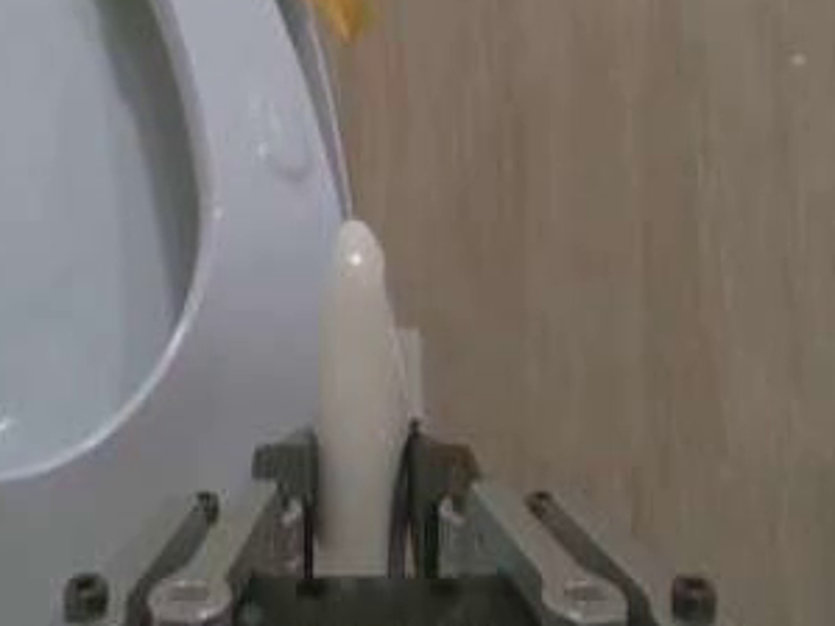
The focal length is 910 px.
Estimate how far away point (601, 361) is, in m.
0.70
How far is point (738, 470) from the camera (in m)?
0.61
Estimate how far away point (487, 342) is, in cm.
78.4
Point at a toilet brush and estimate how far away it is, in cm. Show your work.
Location: (358, 370)
Endpoints: (320, 397), (412, 400)
Size in pixels = sqrt((412 - 320)^2 + (400 - 397)^2) = 92 px
Physical size ≈ 2.1 cm
Distance from the camera = focal length * physical size / size in pixels = 910 * 2.1 / 92 = 20.8 cm
